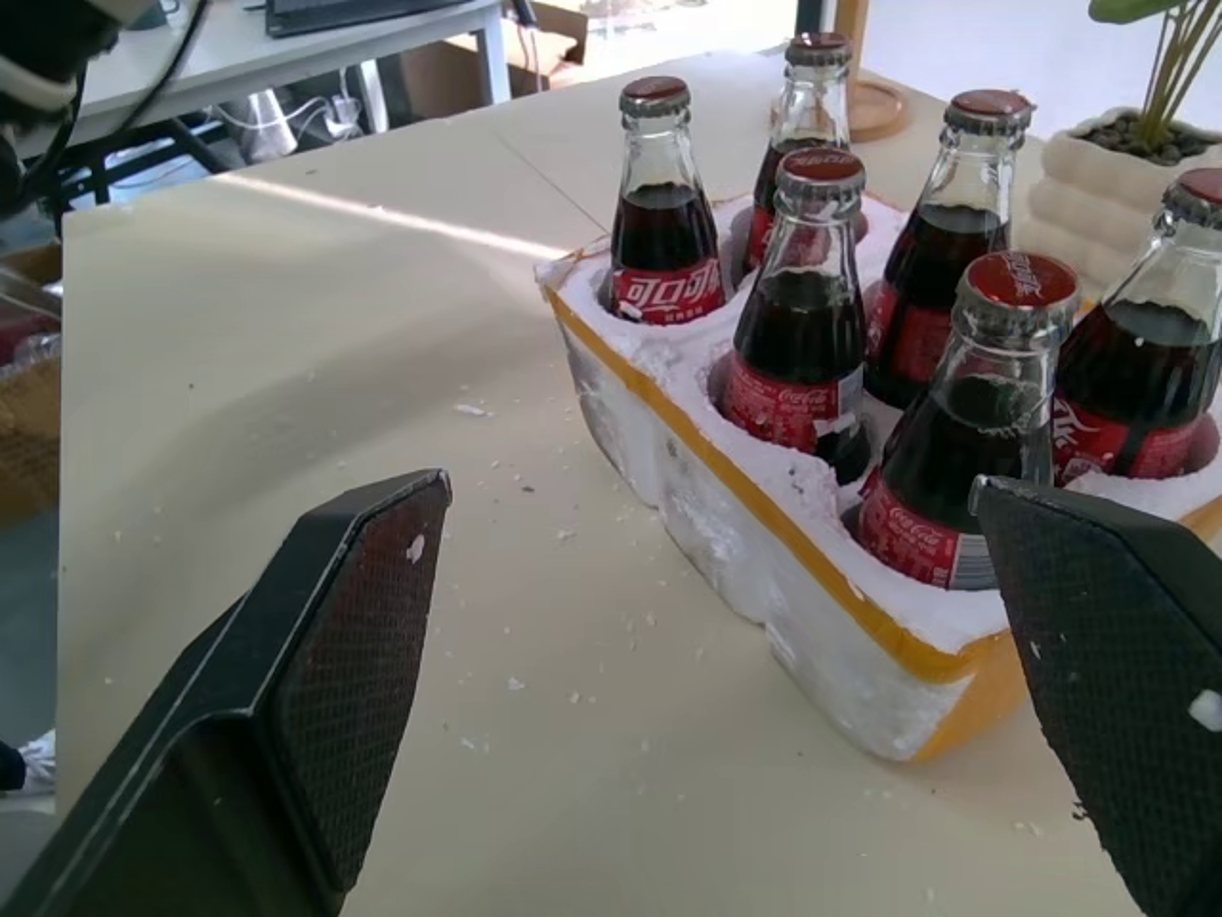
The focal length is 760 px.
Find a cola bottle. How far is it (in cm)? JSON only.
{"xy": [982, 421], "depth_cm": 20.5}
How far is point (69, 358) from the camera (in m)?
0.521
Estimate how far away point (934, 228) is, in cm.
27.5
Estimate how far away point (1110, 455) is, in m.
0.247
